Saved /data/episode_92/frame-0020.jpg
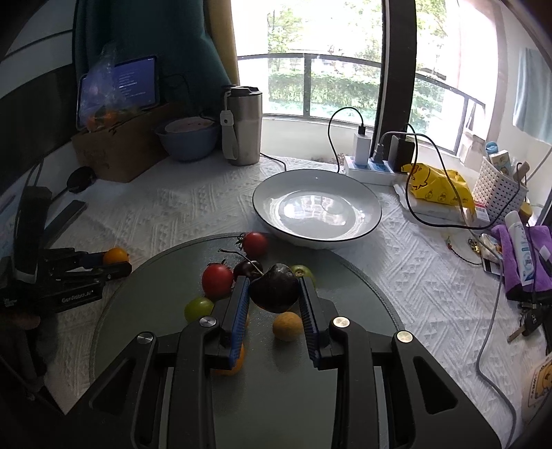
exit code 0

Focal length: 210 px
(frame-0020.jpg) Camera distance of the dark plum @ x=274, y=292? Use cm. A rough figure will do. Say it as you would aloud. Eleven centimetres
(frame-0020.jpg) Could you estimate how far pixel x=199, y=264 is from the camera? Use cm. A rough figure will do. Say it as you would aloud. Twenty-three centimetres
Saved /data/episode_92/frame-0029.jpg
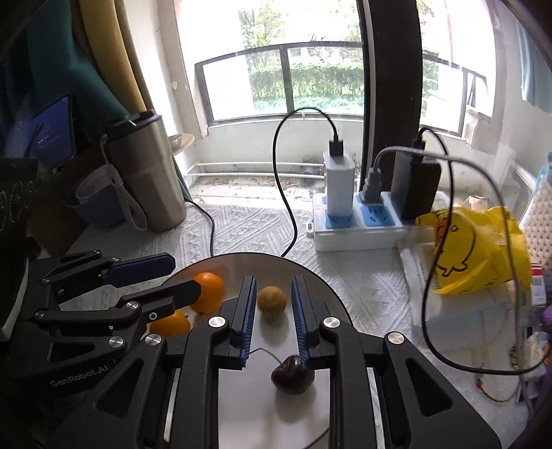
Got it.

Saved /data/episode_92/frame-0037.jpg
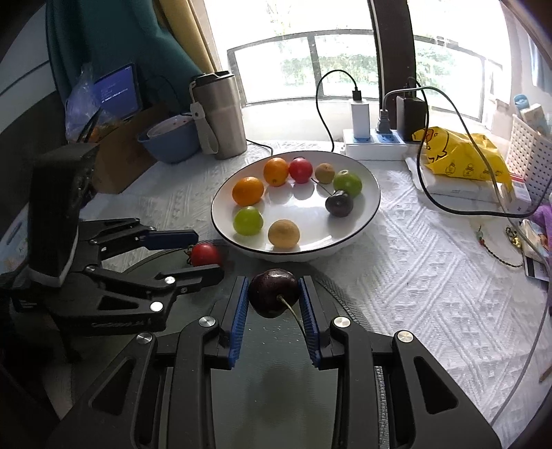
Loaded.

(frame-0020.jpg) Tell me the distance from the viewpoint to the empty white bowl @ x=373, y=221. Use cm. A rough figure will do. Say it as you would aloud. Twenty-five centimetres
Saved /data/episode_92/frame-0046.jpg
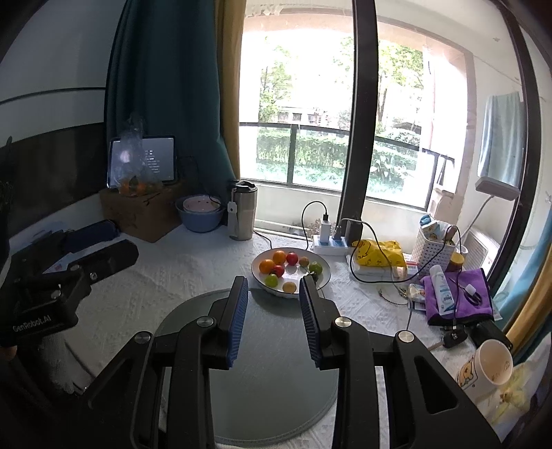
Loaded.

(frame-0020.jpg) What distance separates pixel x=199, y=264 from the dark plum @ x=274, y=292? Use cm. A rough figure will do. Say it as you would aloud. Fifteen centimetres
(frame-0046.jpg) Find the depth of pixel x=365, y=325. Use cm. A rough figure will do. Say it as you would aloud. Thirty-four centimetres
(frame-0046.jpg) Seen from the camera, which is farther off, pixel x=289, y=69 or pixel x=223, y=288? Pixel x=289, y=69
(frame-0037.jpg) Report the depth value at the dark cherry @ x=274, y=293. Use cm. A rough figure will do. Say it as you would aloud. Eleven centimetres
